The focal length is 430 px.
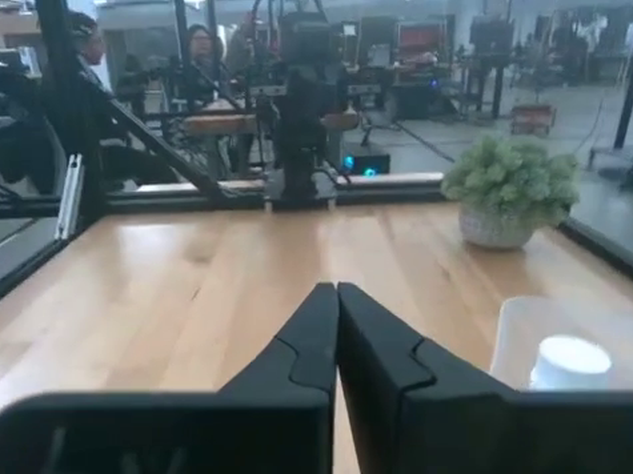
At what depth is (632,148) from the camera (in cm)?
351.6

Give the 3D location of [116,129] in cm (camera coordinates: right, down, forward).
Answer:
(-33.6, -18.0, 70.9)

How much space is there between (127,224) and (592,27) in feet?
13.743

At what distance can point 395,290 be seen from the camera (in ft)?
1.566

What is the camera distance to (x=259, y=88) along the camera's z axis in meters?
0.556

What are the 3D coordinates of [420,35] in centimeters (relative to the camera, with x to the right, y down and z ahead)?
(83.3, -162.9, 351.7)

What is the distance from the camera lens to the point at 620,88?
11.583 ft

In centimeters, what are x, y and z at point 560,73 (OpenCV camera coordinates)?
(206.2, -138.5, 373.7)

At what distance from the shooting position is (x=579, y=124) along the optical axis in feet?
12.273

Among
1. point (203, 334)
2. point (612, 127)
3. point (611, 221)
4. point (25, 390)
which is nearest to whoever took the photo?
point (25, 390)

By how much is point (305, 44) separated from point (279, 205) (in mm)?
270

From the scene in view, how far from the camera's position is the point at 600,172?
12.095ft

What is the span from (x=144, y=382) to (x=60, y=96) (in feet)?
1.741

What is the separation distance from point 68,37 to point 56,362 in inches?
20.16

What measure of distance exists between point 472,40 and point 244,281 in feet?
12.441

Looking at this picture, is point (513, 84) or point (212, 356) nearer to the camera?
point (212, 356)

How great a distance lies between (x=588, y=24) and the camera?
3.585 meters

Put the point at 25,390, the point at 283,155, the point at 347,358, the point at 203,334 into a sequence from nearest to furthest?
the point at 347,358 → the point at 25,390 → the point at 203,334 → the point at 283,155

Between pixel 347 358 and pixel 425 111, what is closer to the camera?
pixel 347 358

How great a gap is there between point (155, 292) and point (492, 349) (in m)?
0.354

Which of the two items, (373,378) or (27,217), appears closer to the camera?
(373,378)

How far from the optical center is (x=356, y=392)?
0.086 metres

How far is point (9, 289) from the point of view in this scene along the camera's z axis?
0.500m
